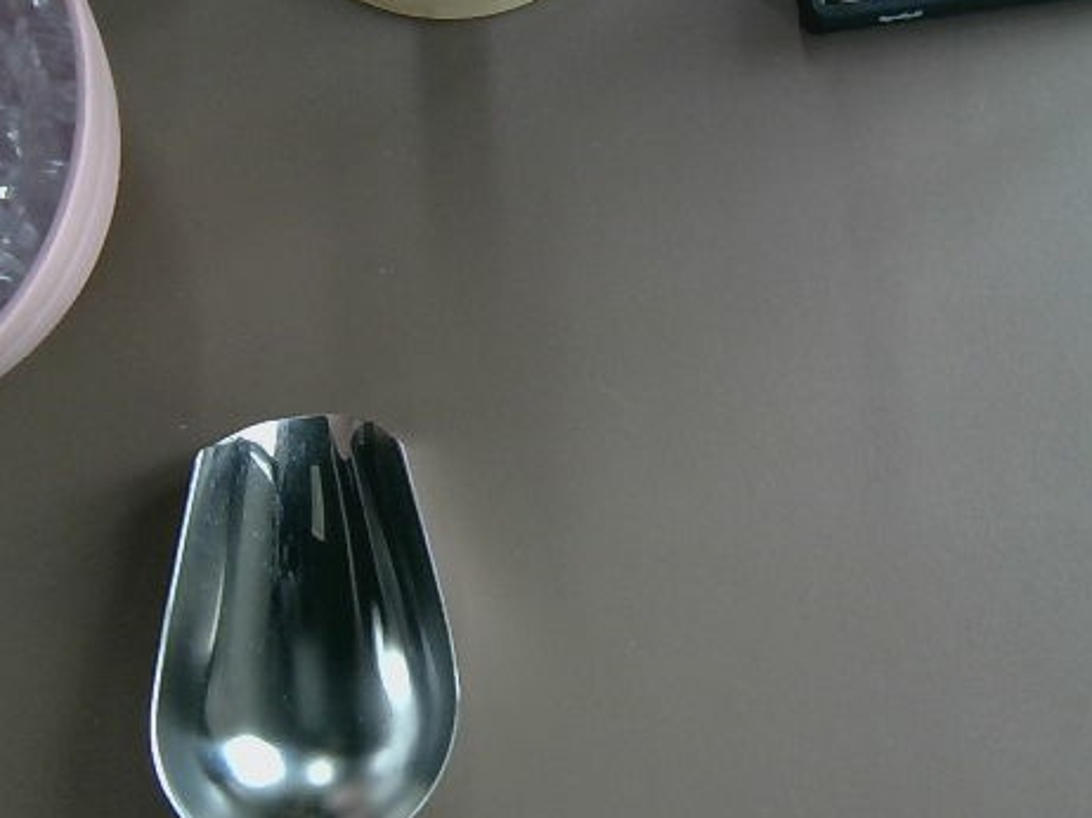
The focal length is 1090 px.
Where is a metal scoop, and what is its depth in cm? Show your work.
Location: (313, 663)
Edges: (150, 716), (457, 716)
Apparent size = 457 - 150 = 307 px
True size ≈ 9.9 cm
Depth = focal length * true size / apparent size = 1090 * 9.9 / 307 = 35.1 cm
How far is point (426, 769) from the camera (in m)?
0.357
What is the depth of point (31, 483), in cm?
38.8
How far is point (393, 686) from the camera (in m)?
0.364
